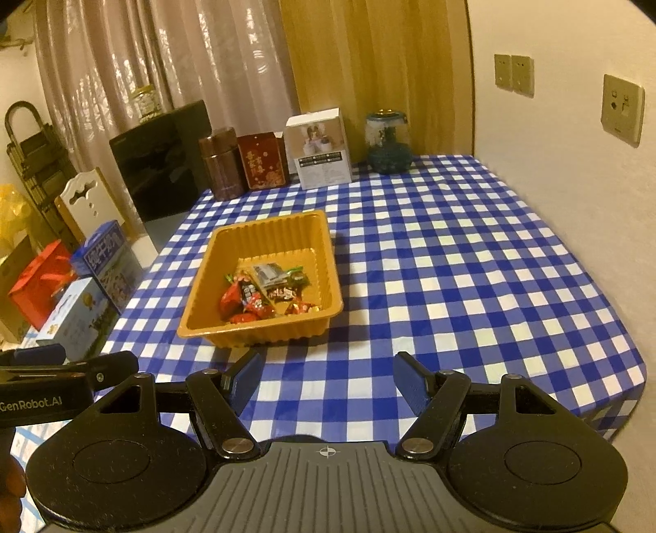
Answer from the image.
| lens-to-pixel 328,154 distance (m) | 0.713 |
| 3D dist pixel 328,154 to pixel 257,306 (m) | 0.466 |
| range to pixel 456,143 (m) | 0.802 |
| estimated depth of pixel 160,302 (m) | 0.513 |
| nearer the camera, pixel 257,306 or pixel 359,265 | pixel 257,306 |
| camera depth of pixel 249,218 (m) | 0.705 |
| estimated 3D distance, pixel 456,143 to pixel 449,184 (m) | 0.234 |
| pixel 449,184 distance from viewpoint (m) | 0.685 |
